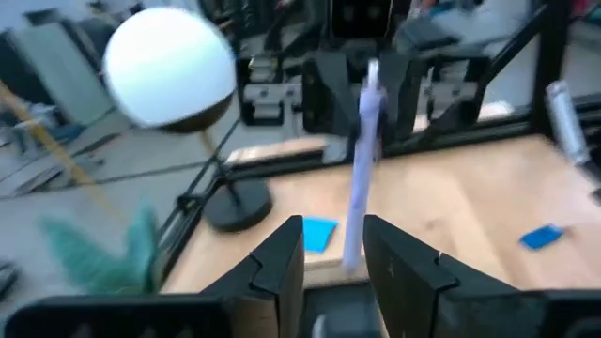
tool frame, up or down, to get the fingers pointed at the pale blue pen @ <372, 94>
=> The gripper should go up.
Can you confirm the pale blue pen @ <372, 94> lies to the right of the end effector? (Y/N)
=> Y
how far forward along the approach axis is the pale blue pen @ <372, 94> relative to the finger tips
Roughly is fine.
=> Still 6 cm.
